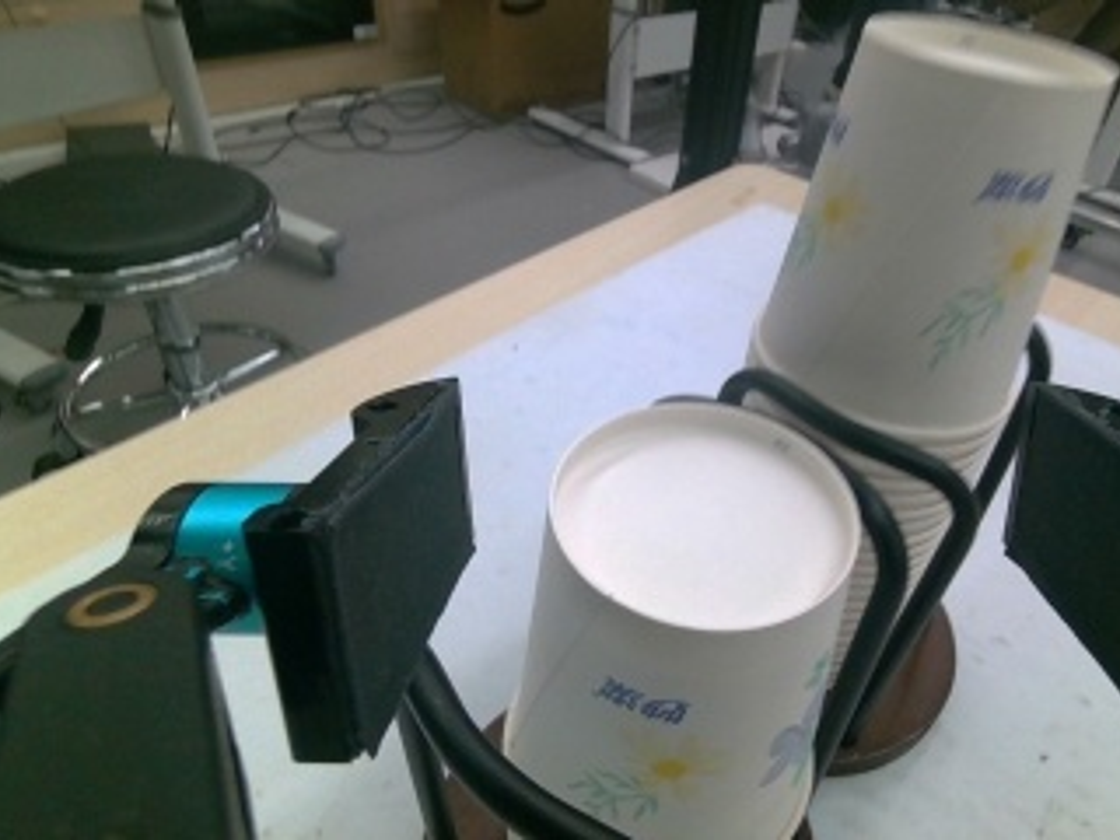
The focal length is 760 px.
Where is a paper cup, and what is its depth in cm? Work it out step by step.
Pixel: (705, 533)
Edges: (535, 592), (831, 650)
Span in the image = √((831 − 535)² + (650 − 592)²) = 302 px
Actual span ≈ 5.1 cm
Distance from the camera = focal length × actual span / span in the image = 760 × 5.1 / 302 = 12.8 cm
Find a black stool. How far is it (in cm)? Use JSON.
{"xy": [113, 229], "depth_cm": 85.3}
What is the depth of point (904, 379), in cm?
17.5
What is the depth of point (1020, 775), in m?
0.247
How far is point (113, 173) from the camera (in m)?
0.953
